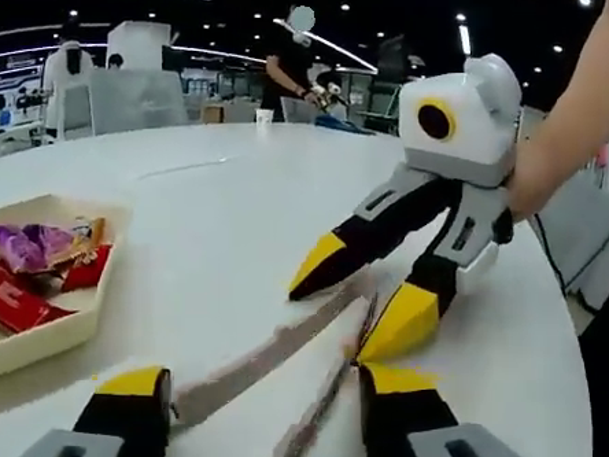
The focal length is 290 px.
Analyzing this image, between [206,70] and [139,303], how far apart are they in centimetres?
590.5

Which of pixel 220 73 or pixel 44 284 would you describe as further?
pixel 220 73

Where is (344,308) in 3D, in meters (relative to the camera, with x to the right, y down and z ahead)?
(0.028, 0.052, 0.186)

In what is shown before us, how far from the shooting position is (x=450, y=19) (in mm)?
3180

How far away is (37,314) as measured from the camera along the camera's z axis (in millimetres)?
96

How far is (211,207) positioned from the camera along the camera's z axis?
0.308 m

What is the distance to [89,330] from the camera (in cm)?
10.7

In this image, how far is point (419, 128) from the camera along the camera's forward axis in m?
0.170

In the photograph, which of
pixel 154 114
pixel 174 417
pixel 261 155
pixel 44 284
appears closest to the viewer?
pixel 174 417

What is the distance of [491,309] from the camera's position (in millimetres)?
202

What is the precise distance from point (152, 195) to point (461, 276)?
331 mm

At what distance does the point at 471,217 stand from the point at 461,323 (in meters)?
0.081

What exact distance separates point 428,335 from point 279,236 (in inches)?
6.17

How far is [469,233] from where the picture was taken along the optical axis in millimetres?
149

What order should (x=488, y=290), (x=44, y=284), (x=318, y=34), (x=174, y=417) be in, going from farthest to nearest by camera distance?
(x=318, y=34) > (x=488, y=290) > (x=44, y=284) > (x=174, y=417)

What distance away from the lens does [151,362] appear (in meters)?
0.117

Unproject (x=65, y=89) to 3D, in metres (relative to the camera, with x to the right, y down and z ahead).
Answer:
(-1.350, -0.840, 1.106)

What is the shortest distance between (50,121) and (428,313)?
2.259 m

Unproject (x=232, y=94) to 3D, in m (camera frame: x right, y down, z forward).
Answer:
(-1.281, -2.550, 4.920)

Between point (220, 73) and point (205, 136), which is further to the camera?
point (220, 73)

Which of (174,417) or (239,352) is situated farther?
(239,352)

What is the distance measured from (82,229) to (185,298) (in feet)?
0.359

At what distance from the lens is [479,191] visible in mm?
163
